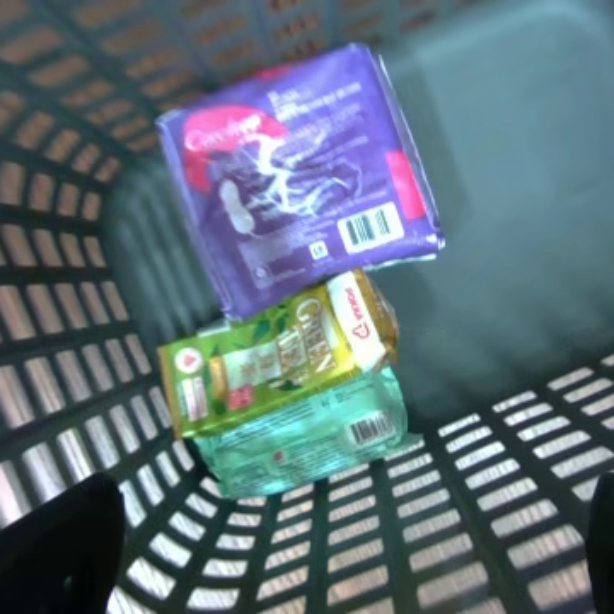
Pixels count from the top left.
In the approach direction, what's the distance between the fingertips and the purple packet located at <289, 150> in m? Round it. Just the number.
0.24
Question for the scene: gripper goes 0.1 meters ahead in its facing direction — is the mint-green packet located at <338, 428> still beyond it?
Yep.
Gripper needs to face the purple packet located at <289, 150>. What's the shift across and up/down in m? Round it. Just the number. Use signs: + is right and down.
(-0.03, -0.02)
